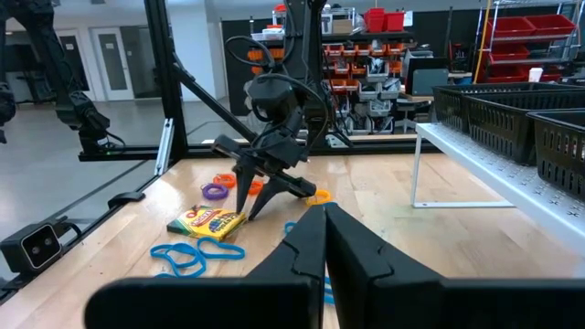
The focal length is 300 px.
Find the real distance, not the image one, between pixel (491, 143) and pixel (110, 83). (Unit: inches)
216.1 in or so.
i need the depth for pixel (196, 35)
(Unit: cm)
Depth: 458.5 cm.
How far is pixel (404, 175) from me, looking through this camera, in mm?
Roughly 615 mm.
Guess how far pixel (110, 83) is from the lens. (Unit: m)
4.629 m or so.
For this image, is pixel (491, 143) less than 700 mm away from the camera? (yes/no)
yes
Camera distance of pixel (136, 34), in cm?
442.2 cm, roughly.
